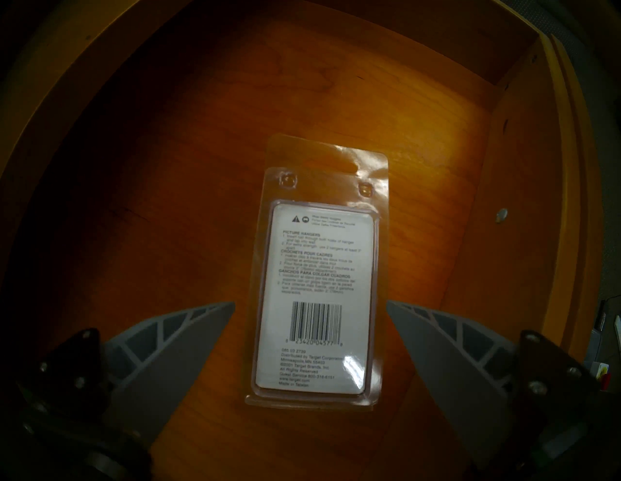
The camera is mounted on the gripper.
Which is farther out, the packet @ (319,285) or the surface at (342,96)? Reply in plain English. The surface at (342,96) lies farther out.
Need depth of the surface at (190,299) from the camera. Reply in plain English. 0.136 metres, roughly.
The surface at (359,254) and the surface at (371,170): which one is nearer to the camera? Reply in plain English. The surface at (359,254) is closer.
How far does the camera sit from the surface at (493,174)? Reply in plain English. Approximately 0.147 metres.
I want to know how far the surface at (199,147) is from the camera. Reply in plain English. Looks like 0.153 metres.
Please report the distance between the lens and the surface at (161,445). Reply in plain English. Its depth is about 0.117 metres.
